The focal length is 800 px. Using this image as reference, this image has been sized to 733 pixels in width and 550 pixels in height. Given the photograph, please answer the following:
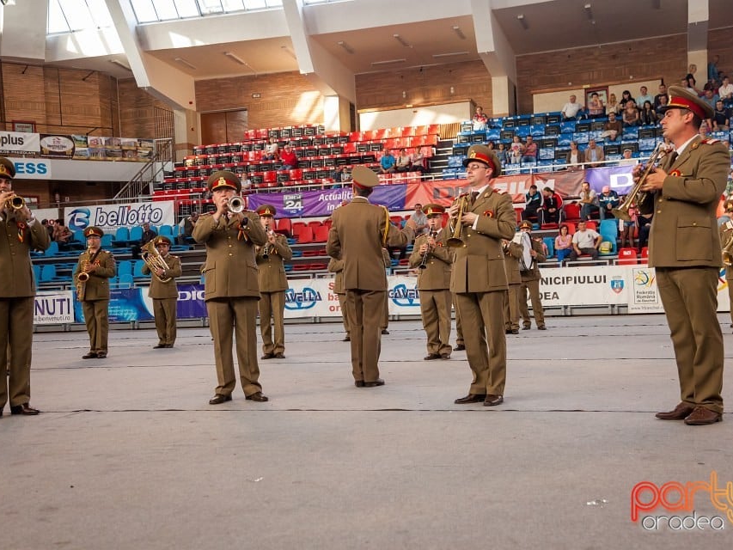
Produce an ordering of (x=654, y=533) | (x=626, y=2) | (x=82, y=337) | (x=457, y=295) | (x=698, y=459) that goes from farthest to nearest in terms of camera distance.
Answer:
(x=626, y=2) > (x=82, y=337) > (x=457, y=295) > (x=698, y=459) > (x=654, y=533)

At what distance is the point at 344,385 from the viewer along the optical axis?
8.08m

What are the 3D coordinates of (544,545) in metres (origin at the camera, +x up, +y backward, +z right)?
(-1.05, -3.11, 0.69)

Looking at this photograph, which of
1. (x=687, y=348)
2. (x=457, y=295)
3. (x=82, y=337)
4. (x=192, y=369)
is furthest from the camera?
(x=82, y=337)

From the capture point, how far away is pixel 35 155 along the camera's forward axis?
3121cm

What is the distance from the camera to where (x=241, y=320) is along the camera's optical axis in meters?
7.27

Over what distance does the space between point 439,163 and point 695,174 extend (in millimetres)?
24300

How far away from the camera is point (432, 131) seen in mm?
32144

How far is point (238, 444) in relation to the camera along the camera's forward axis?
5.22m

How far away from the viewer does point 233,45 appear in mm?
31433

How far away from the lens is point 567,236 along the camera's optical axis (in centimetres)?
2019

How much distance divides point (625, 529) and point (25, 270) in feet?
18.4

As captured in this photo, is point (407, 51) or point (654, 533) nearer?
point (654, 533)

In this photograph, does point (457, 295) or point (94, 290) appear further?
point (94, 290)

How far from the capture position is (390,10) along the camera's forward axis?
93.6 ft

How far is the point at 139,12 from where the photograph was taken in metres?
31.0

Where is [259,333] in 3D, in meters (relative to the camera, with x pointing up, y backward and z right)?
(-1.25, -17.33, -2.32)

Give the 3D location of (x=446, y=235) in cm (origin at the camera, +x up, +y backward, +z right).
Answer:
(34, -701, 70)

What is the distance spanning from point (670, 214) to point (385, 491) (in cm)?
290

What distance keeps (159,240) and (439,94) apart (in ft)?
72.0

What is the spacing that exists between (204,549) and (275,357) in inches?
324

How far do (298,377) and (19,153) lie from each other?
2612cm

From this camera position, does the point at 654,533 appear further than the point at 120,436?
No
